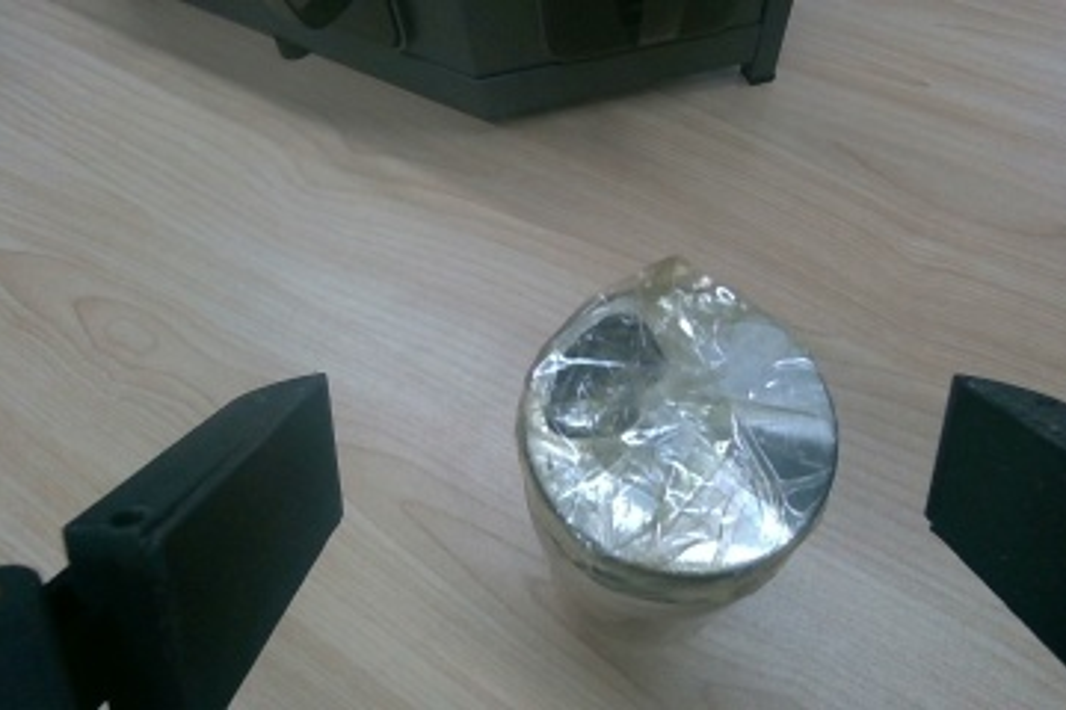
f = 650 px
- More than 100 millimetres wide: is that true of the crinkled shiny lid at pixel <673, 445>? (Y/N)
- N.
